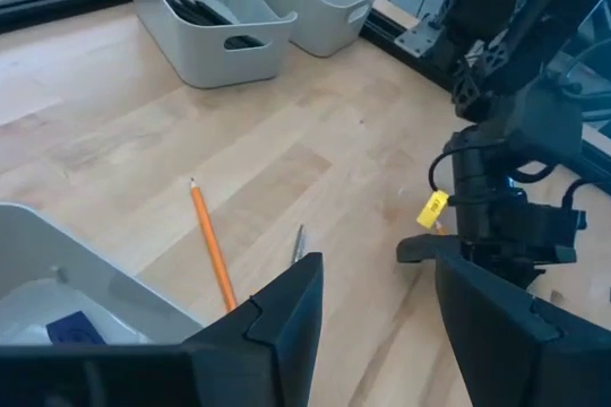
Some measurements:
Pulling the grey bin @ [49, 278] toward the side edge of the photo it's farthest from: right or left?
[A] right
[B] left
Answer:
[A]
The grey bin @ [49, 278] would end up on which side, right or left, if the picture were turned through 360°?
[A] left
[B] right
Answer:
[A]
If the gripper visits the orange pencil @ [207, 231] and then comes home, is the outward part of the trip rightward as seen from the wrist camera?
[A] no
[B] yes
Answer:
[A]
